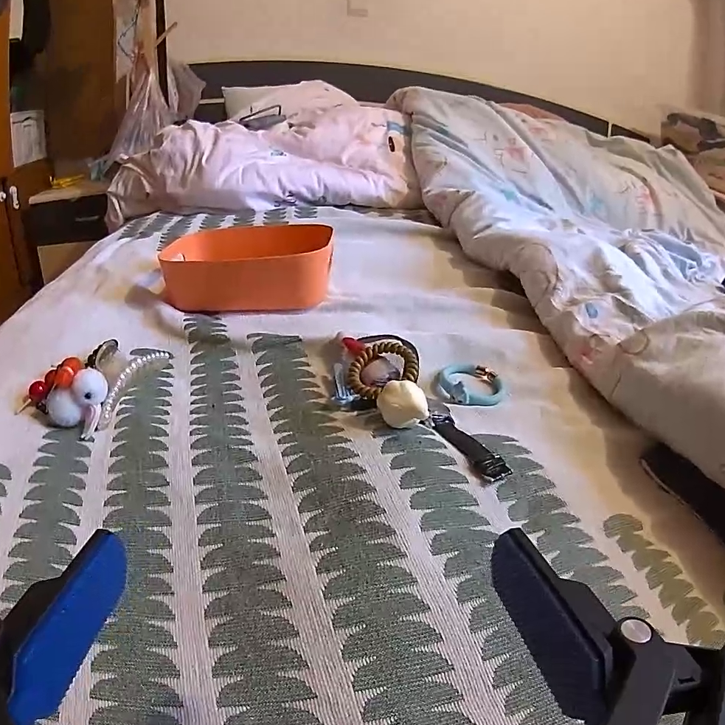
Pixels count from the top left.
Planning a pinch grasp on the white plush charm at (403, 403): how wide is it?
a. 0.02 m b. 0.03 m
b
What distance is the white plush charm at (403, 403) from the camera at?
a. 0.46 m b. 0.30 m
b
